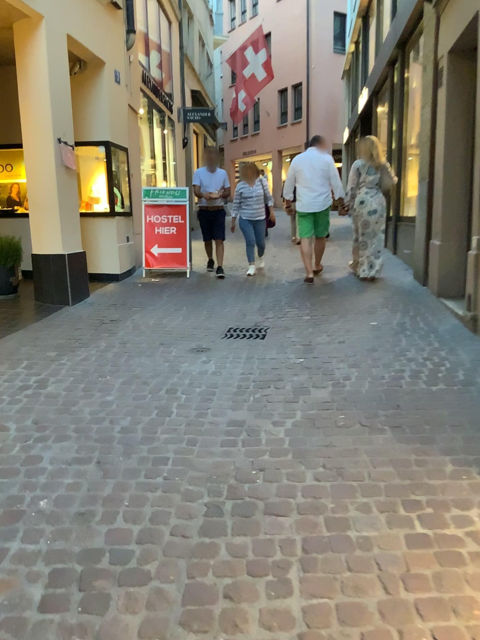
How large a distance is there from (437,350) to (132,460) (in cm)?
241

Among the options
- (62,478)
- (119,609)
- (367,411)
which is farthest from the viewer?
(367,411)

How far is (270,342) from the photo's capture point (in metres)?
4.35

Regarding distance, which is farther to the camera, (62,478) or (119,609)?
(62,478)

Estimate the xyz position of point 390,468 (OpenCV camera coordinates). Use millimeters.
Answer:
(659, 648, 2378)

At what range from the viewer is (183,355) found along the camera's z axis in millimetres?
4080

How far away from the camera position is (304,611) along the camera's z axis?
162cm

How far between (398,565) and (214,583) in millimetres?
604

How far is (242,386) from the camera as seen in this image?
3.44 metres

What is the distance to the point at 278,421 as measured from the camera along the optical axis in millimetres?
2916

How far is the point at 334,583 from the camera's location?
1722 millimetres

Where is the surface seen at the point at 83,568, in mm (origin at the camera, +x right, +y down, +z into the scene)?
(-526, 835, 1833)

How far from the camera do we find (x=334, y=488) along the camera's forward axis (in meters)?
2.25

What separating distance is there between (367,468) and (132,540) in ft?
3.44

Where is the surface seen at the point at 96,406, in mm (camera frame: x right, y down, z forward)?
(-828, 501, 3132)

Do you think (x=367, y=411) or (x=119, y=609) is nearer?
(x=119, y=609)

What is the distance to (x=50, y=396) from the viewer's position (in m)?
3.26

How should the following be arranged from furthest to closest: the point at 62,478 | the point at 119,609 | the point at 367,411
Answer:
the point at 367,411 → the point at 62,478 → the point at 119,609

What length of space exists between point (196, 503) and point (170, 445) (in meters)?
0.54

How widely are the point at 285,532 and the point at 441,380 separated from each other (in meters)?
1.77

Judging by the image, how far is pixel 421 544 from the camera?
1.87 m

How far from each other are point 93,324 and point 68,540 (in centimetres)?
314
